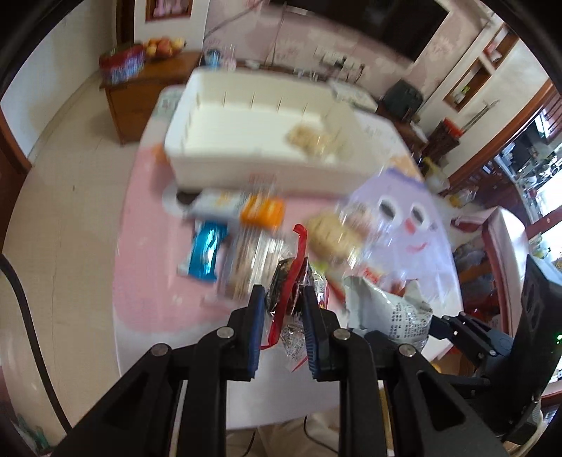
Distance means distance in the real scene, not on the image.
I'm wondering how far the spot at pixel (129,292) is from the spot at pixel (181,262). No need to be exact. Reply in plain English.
Roughly 9 cm in a straight line.
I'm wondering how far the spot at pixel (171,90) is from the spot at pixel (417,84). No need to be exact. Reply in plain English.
Roughly 186 cm in a straight line.
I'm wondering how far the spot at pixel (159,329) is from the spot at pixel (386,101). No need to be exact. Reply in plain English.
Roughly 184 cm in a straight line.
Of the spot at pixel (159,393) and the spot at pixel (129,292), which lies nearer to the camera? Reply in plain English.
The spot at pixel (159,393) is in front.
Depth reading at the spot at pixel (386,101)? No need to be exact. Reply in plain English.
About 126 cm from the camera.
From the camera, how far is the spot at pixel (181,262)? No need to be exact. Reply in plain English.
Approximately 26 cm.
